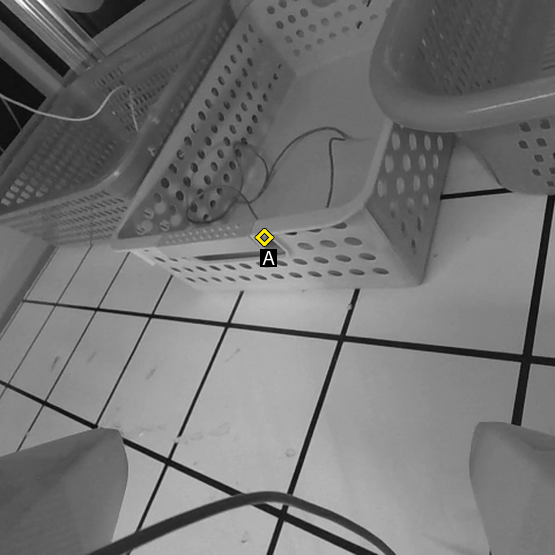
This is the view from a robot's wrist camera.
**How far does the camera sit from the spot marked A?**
0.231 m

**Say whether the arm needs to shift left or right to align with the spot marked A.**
left

